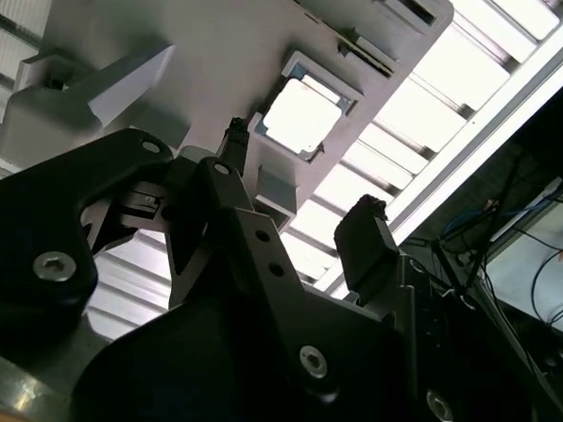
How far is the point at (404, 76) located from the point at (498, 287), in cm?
~134.0 cm
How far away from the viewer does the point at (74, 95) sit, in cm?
~13.9 cm
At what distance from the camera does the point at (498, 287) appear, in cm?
~134.5 cm
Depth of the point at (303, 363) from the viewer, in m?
~0.062 m
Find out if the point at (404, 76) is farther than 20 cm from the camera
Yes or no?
yes
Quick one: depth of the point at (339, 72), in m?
~0.251 m
